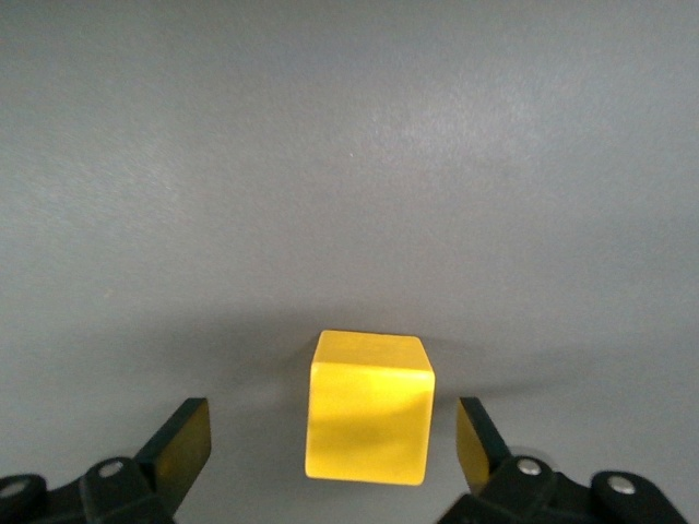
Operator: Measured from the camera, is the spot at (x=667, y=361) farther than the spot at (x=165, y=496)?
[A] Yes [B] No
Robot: A
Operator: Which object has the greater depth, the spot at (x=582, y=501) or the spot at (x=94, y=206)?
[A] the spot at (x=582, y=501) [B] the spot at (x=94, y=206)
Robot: B
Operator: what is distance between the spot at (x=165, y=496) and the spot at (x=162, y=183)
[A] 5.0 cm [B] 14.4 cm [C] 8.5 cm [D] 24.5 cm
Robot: B
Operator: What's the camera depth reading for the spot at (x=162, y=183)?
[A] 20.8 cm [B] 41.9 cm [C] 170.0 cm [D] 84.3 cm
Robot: A
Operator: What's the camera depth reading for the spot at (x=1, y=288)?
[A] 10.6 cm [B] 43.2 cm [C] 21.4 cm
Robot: C
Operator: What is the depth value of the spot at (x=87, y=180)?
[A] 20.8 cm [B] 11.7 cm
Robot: A
